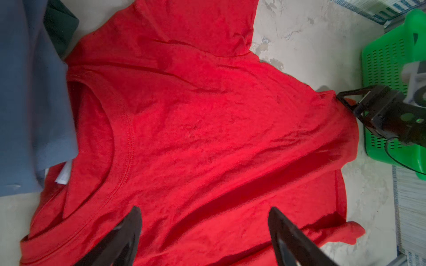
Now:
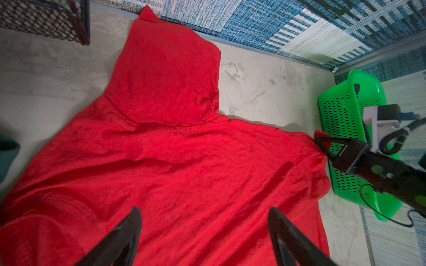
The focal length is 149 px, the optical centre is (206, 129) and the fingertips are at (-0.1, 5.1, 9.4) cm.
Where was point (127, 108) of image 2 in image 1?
[162, 21]
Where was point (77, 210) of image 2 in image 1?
[112, 94]
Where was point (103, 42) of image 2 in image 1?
out of view
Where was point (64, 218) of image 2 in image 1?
[102, 96]
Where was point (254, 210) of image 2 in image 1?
[271, 158]
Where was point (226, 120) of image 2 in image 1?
[256, 60]
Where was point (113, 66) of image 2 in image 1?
out of view
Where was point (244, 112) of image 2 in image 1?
[278, 46]
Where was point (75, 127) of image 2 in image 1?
[115, 23]
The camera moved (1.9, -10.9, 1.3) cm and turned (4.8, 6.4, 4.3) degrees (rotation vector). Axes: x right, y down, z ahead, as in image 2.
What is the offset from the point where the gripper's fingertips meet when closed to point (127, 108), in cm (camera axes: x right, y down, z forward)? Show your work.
Same point in image 1: (162, 21)
Lens distortion: small
Without the rotation = (162, 21) rotated by (-4.8, -6.4, -4.3) degrees = (139, 39)
Shift in y = 39 - 108 = -69 px
Pixels from centre = 39 - 129 = -90 px
Depth = (focal length * move down - pixels from centre * move ahead) / shift = (149 * (-10.9) - (-90) * 1.3) / (-69) = (-1624.1 - (-117)) / (-69) = -1507.1 / (-69) = 21.8 cm
Right of the camera: about -11.6 cm
Down from the camera: about -2.7 cm
From the fingertips = (right, down, depth) - fingertips = (-11.6, -2.7, 21.8) - (-0.1, 5.1, 9.4) = (-11.5, -7.8, 12.4) cm
Between the fingers? no
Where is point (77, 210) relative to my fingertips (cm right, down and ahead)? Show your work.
Same point in image 1: (112, 94)
Lens distortion: small
Without the rotation = (112, 94) rotated by (-4.8, -6.4, -4.3) degrees = (86, 113)
Shift in y = 113 - 210 = -97 px
Pixels from centre = 113 - 129 = -16 px
Depth = (focal length * move down - pixels from centre * move ahead) / shift = (149 * (-10.9) - (-16) * 1.3) / (-97) = (-1624.1 - (-20.8)) / (-97) = -1603.3 / (-97) = 16.5 cm
Right of the camera: about -14.3 cm
Down from the camera: about 8.5 cm
From the fingertips = (right, down, depth) - fingertips = (-14.3, 8.5, 16.5) - (-0.1, 5.1, 9.4) = (-14.2, 3.4, 7.1) cm
Between the fingers? no
